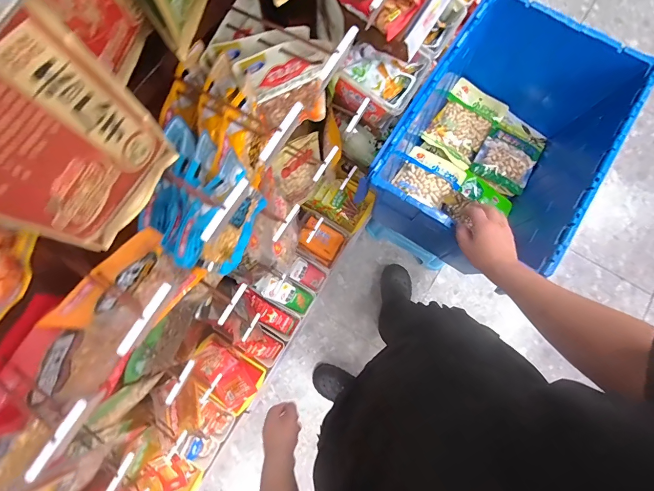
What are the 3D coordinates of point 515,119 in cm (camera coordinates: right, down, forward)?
(56.1, -37.5, 103.3)

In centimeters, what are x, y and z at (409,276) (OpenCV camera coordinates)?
(32.8, 12.6, 135.8)

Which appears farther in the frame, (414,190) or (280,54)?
(414,190)

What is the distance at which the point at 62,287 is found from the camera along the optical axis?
1.349 feet

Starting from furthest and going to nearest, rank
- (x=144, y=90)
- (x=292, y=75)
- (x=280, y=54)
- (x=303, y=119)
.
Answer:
(x=303, y=119) → (x=292, y=75) → (x=280, y=54) → (x=144, y=90)

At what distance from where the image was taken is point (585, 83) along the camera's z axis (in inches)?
33.86

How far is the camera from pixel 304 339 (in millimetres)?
1341

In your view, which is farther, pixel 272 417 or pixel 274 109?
pixel 272 417

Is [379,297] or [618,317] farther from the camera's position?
[379,297]

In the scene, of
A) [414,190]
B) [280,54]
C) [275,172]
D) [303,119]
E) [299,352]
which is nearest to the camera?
[280,54]

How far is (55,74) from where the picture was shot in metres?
0.216

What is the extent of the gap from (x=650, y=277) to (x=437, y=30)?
1.330 m

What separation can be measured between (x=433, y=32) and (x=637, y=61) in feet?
1.422

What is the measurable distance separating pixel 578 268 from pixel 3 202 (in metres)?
1.725

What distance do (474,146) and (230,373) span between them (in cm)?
105.4

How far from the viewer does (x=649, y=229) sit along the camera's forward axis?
1411 mm

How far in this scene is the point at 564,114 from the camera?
37.70 inches

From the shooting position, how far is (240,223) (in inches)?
22.21

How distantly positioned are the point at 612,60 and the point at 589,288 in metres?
0.949

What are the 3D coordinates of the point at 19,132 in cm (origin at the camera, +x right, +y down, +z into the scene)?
(-20.1, -7.4, 21.5)

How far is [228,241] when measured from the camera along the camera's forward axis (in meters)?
0.551

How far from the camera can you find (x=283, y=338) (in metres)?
1.157

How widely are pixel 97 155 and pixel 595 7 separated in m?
2.127
